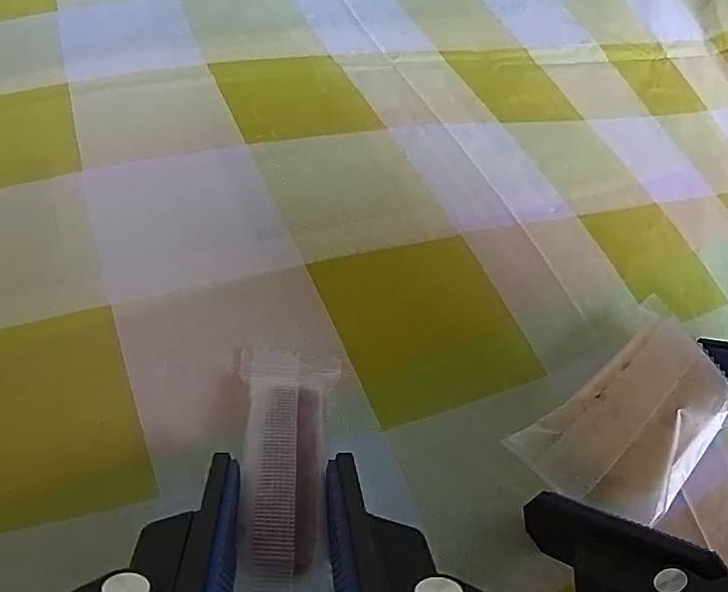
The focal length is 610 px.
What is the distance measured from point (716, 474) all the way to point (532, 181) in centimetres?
13.0

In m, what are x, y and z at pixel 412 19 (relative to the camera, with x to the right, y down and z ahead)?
(0.028, -0.142, 0.293)

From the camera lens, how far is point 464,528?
0.14m

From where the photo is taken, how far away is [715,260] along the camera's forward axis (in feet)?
0.80

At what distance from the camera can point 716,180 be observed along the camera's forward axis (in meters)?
0.28

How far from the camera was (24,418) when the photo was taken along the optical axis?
5.13 inches

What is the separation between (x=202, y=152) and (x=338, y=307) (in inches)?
2.97

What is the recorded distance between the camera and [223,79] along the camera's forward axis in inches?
9.03

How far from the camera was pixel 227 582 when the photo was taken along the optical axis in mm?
89

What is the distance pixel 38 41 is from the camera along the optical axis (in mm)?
218

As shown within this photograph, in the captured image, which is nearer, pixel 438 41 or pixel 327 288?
pixel 327 288

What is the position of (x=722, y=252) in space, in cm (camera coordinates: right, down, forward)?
(16.6, -2.1, 24.8)

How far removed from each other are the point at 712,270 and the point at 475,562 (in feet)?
0.58

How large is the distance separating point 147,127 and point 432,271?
0.11 m

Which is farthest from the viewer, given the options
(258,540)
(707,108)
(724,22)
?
(724,22)

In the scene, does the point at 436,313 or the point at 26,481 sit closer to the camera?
the point at 26,481

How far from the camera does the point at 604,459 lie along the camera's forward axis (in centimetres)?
14.7

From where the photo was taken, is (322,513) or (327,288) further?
(327,288)

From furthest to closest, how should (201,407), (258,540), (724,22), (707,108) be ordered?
(724,22) > (707,108) > (201,407) > (258,540)

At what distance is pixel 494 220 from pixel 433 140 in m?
0.04

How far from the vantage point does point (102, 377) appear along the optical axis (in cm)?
14.3

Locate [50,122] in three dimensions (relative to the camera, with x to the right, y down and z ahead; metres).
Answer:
(-0.111, -0.064, 0.194)

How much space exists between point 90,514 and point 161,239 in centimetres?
8.5
